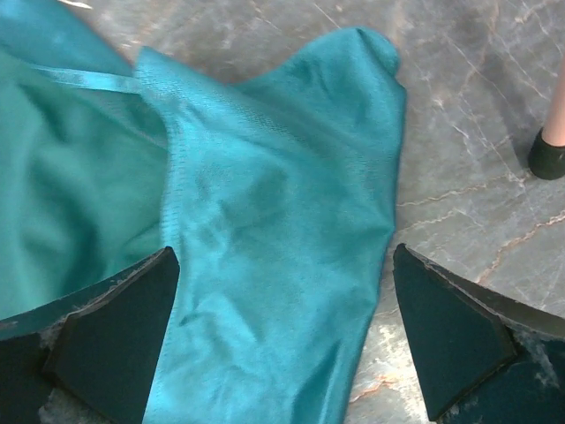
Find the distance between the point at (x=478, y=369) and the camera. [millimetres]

84 millimetres.

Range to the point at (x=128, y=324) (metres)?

0.106 metres.

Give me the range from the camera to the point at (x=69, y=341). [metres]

0.078 metres.

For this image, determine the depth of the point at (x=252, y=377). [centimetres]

20.7 centimetres.

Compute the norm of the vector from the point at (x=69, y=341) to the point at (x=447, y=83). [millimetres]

201 millimetres.

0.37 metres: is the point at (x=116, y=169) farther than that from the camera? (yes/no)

No.

